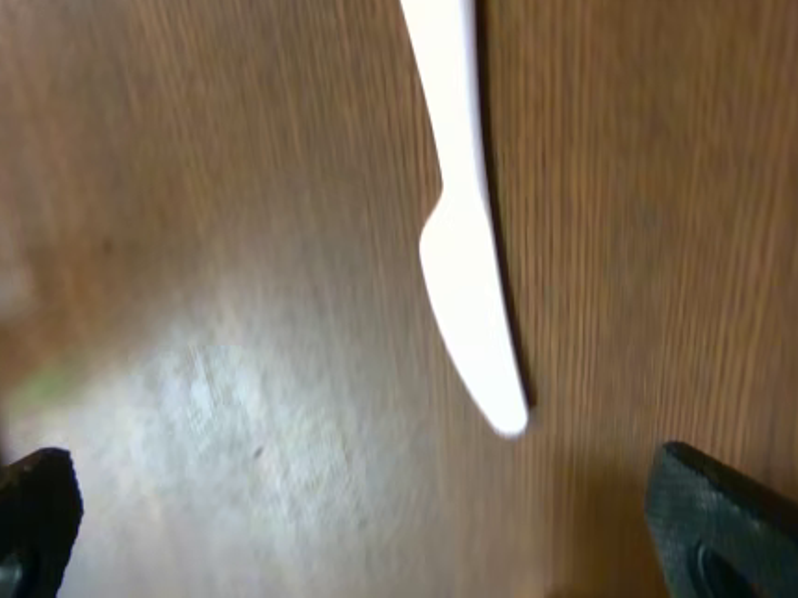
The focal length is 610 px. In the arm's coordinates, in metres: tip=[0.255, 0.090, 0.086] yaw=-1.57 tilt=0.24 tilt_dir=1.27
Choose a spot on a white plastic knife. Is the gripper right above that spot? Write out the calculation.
White plastic knife: pixel (453, 218)
Where the gripper would land: (437, 259)
Gap right in the picture ≈ 0.004 m
Gap up in the picture ≈ 0.014 m
Picture right, in the arm's axes = (cos(yaw), sin(yaw)) = (cos(-1.57), sin(-1.57)) = (0.001, -1.000)
Picture up, in the arm's axes = (-sin(yaw), cos(yaw)) = (1.000, 0.001)
Move = gap right × picture right + gap up × picture up = 0.004 × (0.001, -1.000) + 0.014 × (1.000, 0.001) = (0.014, -0.004) m
New position = tip + move = (0.255, 0.090) + (0.014, -0.004) = (0.269, 0.086) m
Length of the move = √(0.014² + (-0.004)²) = 0.015 m
Lined up (within 0.02 m)? 0.015 < 0.02, so yes
